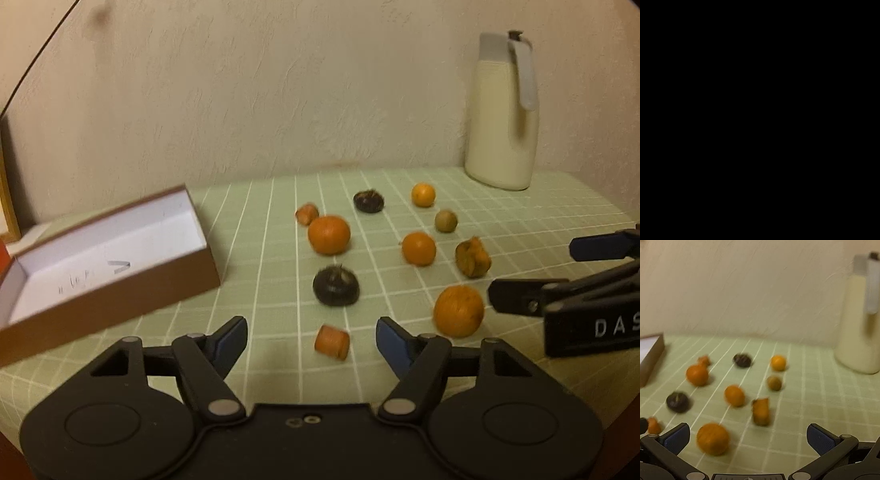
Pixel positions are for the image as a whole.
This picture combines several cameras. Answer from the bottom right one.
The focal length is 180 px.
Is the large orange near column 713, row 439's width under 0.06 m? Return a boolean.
True
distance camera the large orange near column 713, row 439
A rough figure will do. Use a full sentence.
Seen from the camera, the large orange near column 713, row 439 lies at a depth of 0.20 m.
